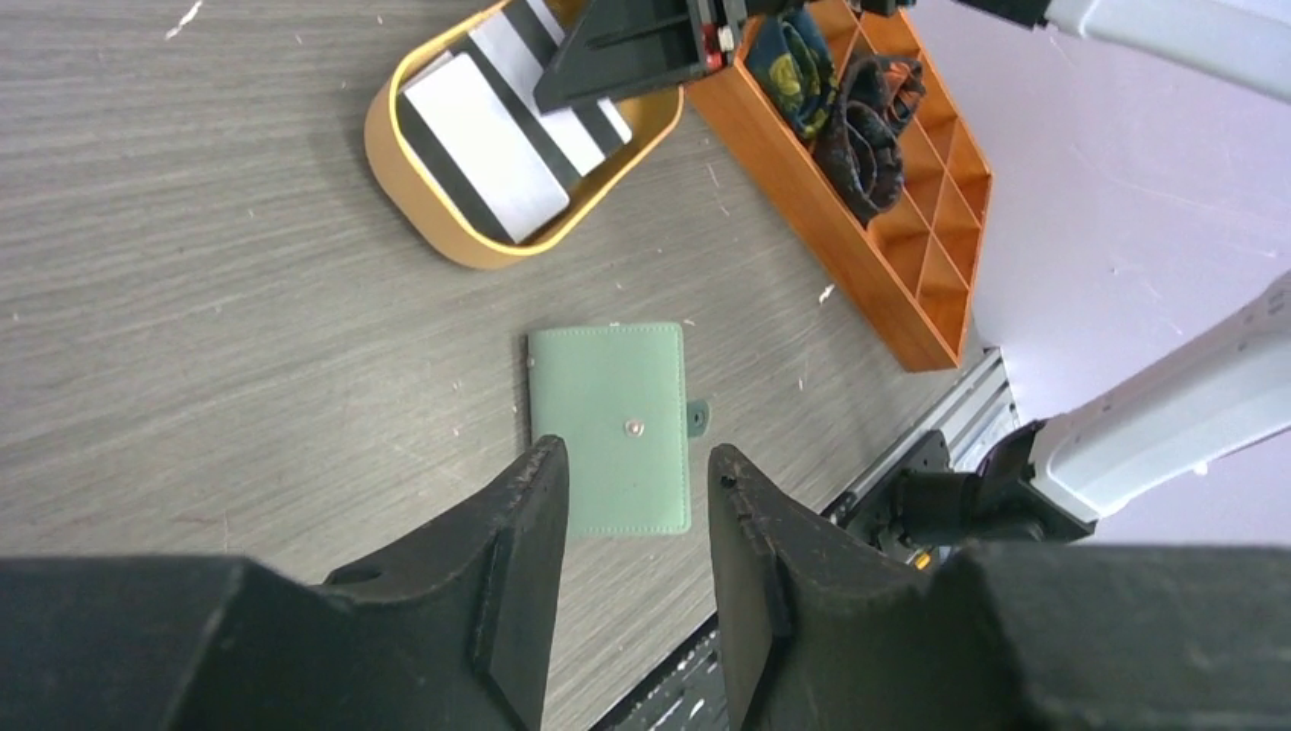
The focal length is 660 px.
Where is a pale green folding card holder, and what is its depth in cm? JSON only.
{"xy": [606, 372], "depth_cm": 33.1}
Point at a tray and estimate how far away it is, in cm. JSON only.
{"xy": [903, 265], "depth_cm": 57.6}
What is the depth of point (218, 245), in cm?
25.9
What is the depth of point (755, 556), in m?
0.081
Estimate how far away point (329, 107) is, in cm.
29.4
